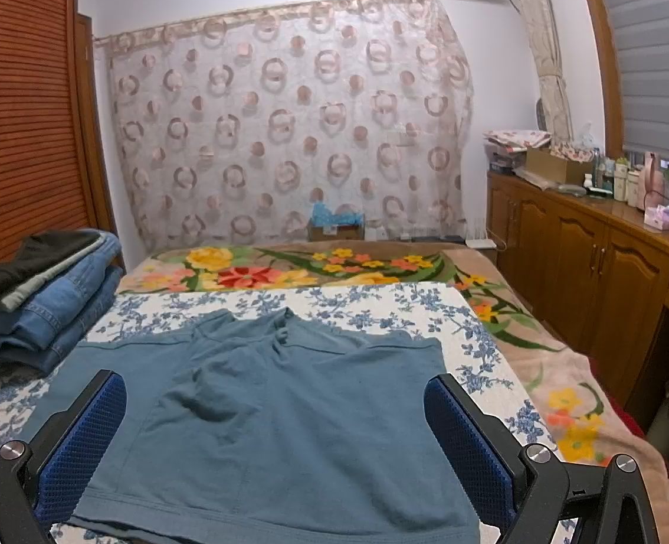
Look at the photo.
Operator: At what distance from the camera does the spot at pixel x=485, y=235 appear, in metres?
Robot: Estimated at 2.276 metres.
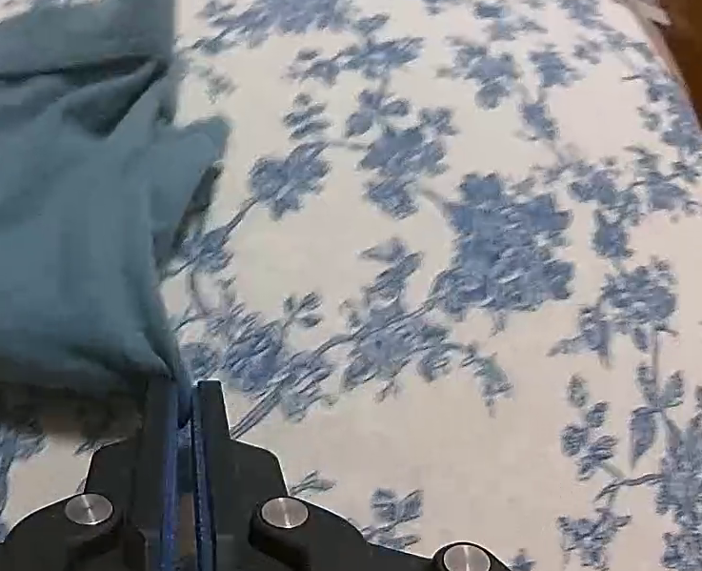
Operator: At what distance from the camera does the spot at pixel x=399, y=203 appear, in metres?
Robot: Estimated at 0.195 metres.
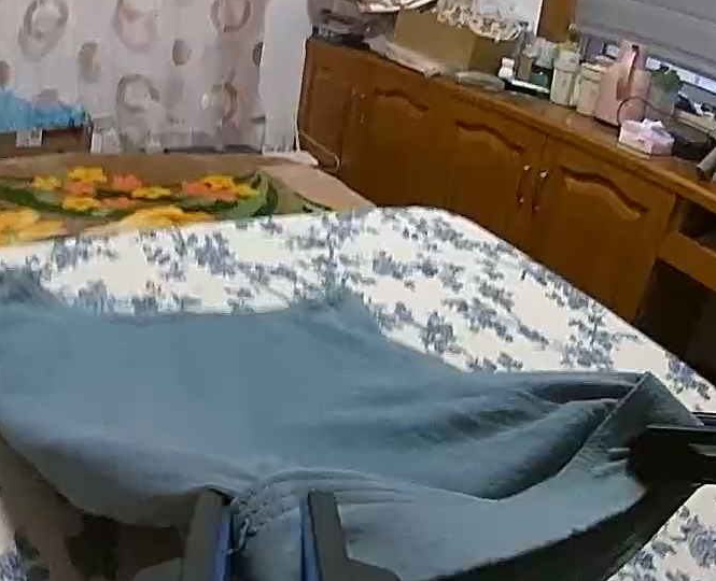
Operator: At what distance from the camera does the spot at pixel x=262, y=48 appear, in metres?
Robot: Estimated at 2.273 metres.
